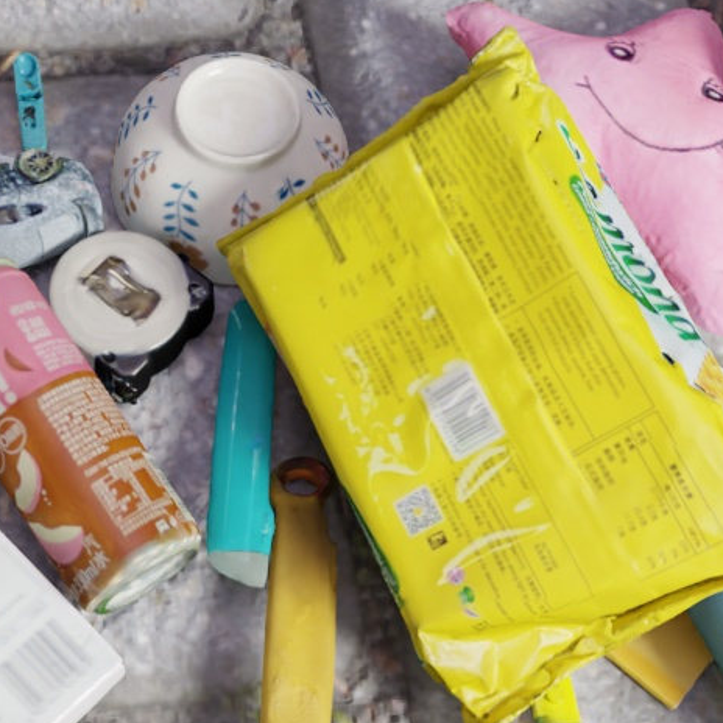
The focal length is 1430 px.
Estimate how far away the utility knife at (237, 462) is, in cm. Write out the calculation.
Opposite edges: (257, 318), (235, 581)
Actual span across the view ~ 11.4 cm
Span in pixels = sqrt((257 - 235)**2 + (581 - 318)**2) = 264 px
Distance from the camera = focal length * actual span / span in pixels = 1430 * 11.4 / 264 = 61.8 cm
